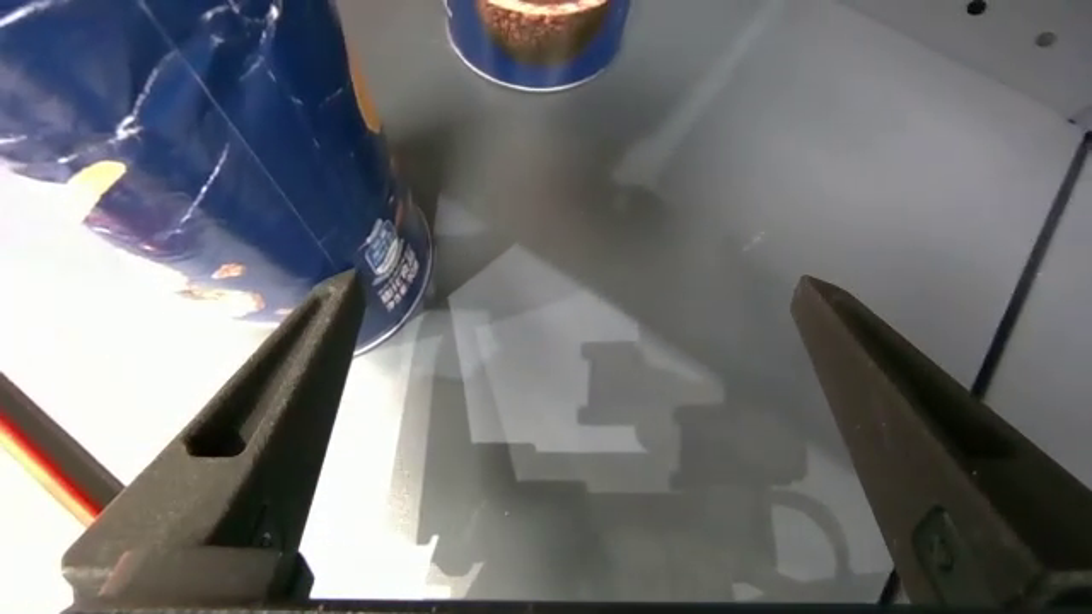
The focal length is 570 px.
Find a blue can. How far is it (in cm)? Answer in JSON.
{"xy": [536, 45], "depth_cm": 19.2}
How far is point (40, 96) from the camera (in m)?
0.07
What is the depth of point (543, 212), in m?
0.20
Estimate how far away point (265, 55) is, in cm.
8.4
